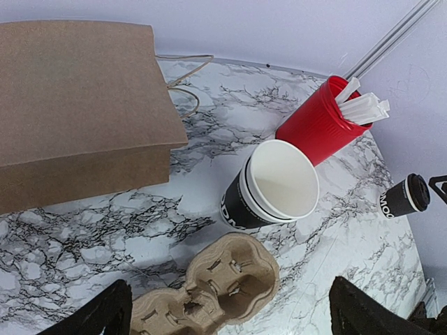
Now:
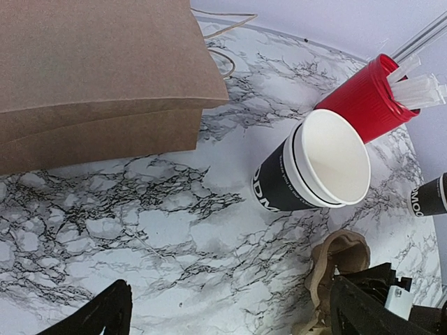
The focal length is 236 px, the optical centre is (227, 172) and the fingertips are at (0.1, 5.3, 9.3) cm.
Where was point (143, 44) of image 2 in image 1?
[115, 101]
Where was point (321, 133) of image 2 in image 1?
[269, 162]
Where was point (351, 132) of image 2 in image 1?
[299, 156]
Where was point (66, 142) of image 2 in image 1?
[59, 184]
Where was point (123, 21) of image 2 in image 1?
[98, 78]
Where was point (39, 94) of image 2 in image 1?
[36, 149]
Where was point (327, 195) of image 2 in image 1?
[277, 213]
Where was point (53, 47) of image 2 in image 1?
[42, 106]
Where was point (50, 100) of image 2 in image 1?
[46, 154]
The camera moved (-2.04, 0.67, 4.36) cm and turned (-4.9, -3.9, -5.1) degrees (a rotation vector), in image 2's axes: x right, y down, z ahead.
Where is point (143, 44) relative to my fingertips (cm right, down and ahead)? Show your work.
Match in image 1: (115, 101)
Lens distortion: too large to triangulate
Depth: about 16.9 cm
Right of the camera: about -7.0 cm
Down from the camera: about -10.6 cm
From the fingertips = (right, down, depth) - fingertips = (-7.0, -10.6, 16.9) - (0.1, 5.3, 9.3) = (-7.1, -15.9, 7.6) cm
Is that point where the fingertips would close? no
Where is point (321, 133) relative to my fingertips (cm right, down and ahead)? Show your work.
Match in image 1: (269, 162)
Lens distortion: too large to triangulate
Depth: about 22.7 cm
Right of the camera: about 9.6 cm
Down from the camera: about -4.0 cm
From the fingertips = (right, down, depth) - fingertips = (9.6, -4.0, 22.7) - (0.1, 5.3, 9.3) = (9.5, -9.3, 13.4) cm
Is that point where the fingertips would close? no
